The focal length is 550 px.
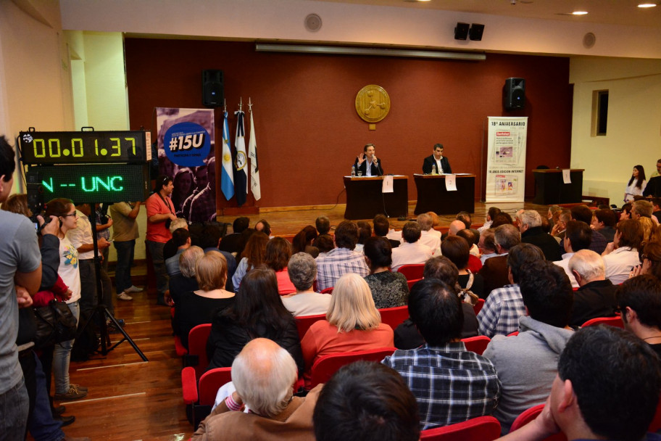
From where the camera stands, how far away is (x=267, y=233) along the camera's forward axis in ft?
17.5

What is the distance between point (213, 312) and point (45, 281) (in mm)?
849

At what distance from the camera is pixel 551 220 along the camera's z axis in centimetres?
621

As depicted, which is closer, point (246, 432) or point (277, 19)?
point (246, 432)

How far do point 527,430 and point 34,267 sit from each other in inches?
62.2

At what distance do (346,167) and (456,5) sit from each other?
11.7 ft

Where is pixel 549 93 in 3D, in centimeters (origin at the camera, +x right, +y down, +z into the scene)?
(484, -282, 1223)

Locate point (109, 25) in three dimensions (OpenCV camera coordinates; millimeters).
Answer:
(-3039, -2680, 7602)

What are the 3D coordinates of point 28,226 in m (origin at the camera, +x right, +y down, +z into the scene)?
(-0.96, 0.02, 1.76)

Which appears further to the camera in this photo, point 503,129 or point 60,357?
point 503,129

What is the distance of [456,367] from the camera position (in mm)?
1907

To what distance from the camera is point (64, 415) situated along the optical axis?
335cm

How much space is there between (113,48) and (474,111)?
7.04 m

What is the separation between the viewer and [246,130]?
10.1 meters

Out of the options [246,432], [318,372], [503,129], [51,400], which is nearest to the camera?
[246,432]

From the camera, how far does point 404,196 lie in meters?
9.52

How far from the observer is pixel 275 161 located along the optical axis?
10.4 metres

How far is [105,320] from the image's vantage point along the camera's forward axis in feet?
13.9

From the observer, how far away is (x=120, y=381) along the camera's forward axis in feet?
12.7

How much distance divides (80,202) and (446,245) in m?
2.59

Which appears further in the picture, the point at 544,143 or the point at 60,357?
the point at 544,143

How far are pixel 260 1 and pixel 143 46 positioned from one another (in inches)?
92.7

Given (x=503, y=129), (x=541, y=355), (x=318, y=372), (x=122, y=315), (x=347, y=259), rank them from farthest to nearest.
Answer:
(x=503, y=129)
(x=122, y=315)
(x=347, y=259)
(x=318, y=372)
(x=541, y=355)
